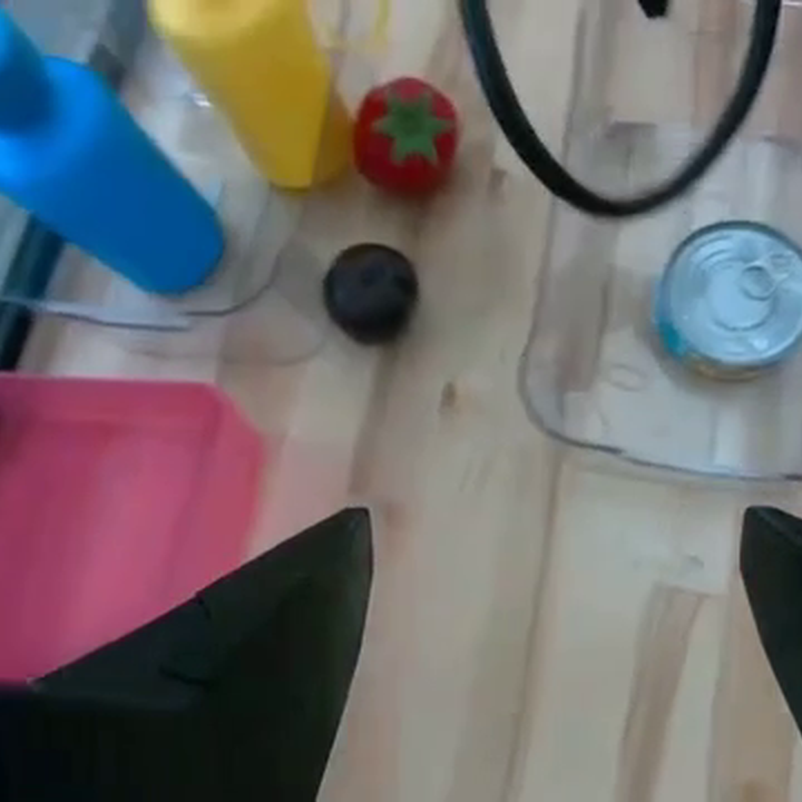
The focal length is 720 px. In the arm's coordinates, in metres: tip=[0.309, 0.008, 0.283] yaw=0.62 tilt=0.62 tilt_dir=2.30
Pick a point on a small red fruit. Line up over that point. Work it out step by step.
Small red fruit: at (408, 123)
Going straight down, the gripper lands at: (558, 586)
Error right in the picture ≈ -0.079 m
Error up in the picture ≈ 0.257 m
Picture right, in the arm's axes = (cos(yaw), sin(yaw)) = (cos(0.62), sin(0.62)) = (0.814, 0.581)
Picture up, in the arm's axes = (-sin(yaw), cos(yaw)) = (-0.581, 0.814)
Move = error right * picture right + error up * picture up = -0.079 * (0.814, 0.581) + 0.257 * (-0.581, 0.814) = (-0.214, 0.163) m
Target = tip + move = (0.309, 0.008) + (-0.214, 0.163) = (0.095, 0.171) m
Distance to move = sqrt((-0.214)^2 + 0.163^2) = 0.269 m
Already lined up (within 0.02 m)? 0.269 >= 0.02, so no
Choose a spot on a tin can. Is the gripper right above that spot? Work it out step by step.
Tin can: at (736, 292)
Going straight down, the gripper lands at: (558, 586)
Error right in the picture ≈ 0.102 m
Error up in the picture ≈ 0.156 m
Picture right, in the arm's axes = (cos(yaw), sin(yaw)) = (cos(0.62), sin(0.62)) = (0.814, 0.581)
Picture up, in the arm's axes = (-sin(yaw), cos(yaw)) = (-0.581, 0.814)
Move = error right * picture right + error up * picture up = 0.102 * (0.814, 0.581) + 0.156 * (-0.581, 0.814) = (-0.008, 0.186) m
Target = tip + move = (0.309, 0.008) + (-0.008, 0.186) = (0.301, 0.194) m
Distance to move = sqrt((-0.008)^2 + 0.186^2) = 0.186 m
Lined up (within 0.02 m)? 0.186 >= 0.02, so no
